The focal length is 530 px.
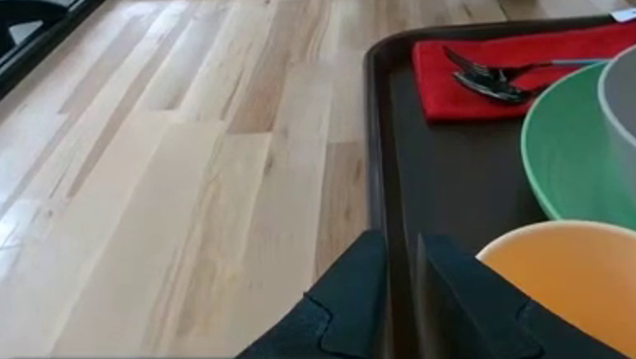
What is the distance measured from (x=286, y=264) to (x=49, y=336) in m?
0.13

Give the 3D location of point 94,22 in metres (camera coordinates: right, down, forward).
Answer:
(-0.278, -0.197, 0.678)

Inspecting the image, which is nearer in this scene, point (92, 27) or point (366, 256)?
point (366, 256)

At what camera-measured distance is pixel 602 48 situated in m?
0.44

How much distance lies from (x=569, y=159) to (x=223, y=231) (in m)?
0.22

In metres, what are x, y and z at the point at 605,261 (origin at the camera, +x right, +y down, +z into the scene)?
(0.103, 0.029, 0.182)

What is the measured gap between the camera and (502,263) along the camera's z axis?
0.592ft

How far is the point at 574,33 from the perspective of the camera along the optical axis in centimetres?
46.5

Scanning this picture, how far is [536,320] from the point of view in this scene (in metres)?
0.07

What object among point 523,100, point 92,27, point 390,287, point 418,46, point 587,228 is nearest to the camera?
point 587,228

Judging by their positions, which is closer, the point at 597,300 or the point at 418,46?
the point at 597,300

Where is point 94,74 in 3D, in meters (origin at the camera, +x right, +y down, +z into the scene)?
(-0.227, -0.107, 0.556)

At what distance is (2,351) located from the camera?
294mm

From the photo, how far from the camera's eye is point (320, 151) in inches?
15.70

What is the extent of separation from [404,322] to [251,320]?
81 millimetres

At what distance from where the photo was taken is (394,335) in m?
0.26

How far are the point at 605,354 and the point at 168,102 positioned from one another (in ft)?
1.54

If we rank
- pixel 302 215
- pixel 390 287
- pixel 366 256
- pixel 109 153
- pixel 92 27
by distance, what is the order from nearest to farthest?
pixel 366 256
pixel 390 287
pixel 302 215
pixel 109 153
pixel 92 27

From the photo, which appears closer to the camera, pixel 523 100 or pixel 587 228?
pixel 587 228

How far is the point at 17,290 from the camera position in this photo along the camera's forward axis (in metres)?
0.33

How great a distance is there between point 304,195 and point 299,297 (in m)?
0.09

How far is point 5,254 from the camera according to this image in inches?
14.02
